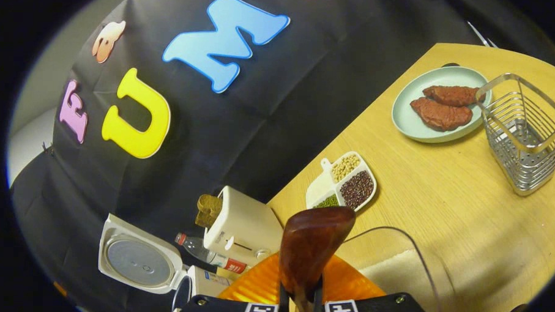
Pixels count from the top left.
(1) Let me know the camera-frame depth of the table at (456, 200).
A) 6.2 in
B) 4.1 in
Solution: A) 6.2 in
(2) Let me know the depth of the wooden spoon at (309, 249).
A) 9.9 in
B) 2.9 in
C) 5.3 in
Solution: B) 2.9 in
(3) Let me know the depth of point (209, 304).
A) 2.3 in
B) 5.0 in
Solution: A) 2.3 in
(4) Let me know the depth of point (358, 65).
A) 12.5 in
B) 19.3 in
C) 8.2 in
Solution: B) 19.3 in
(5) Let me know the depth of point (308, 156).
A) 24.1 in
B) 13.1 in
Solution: A) 24.1 in
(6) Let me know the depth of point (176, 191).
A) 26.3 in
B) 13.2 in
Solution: A) 26.3 in
